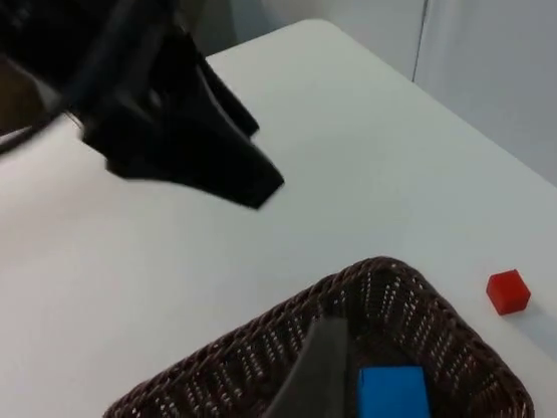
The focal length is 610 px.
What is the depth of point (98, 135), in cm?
22.8
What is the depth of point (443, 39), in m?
0.750
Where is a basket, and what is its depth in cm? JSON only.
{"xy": [401, 312], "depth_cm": 55.2}
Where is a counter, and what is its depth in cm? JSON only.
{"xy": [341, 146], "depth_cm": 74.6}
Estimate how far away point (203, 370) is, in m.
0.479
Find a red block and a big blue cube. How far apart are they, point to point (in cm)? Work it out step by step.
Red block: at (509, 292), depth ≈ 57.6 cm
Big blue cube: at (391, 393), depth ≈ 46.7 cm
Difference across the image ≈ 13.6 cm
Depth difference = 57.6 - 46.7 = 10.9 cm
Total distance = √(difference across the image² + depth difference²) = √(13.6² + 10.9²) = 17.4 cm
